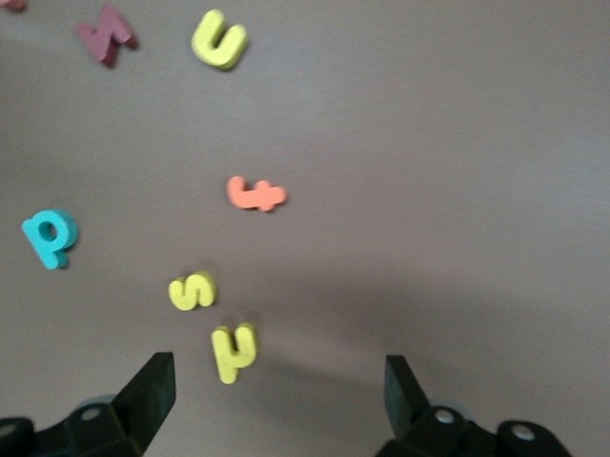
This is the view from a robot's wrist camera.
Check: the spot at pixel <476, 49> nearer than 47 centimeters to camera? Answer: Yes
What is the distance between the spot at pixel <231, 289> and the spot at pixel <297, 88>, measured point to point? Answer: 12.3 centimeters or so.
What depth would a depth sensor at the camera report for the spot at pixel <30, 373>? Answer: 23.1 centimeters.
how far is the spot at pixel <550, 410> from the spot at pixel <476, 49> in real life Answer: That's roughly 21.7 centimeters.
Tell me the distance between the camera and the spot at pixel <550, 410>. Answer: 22.2 centimeters, roughly.
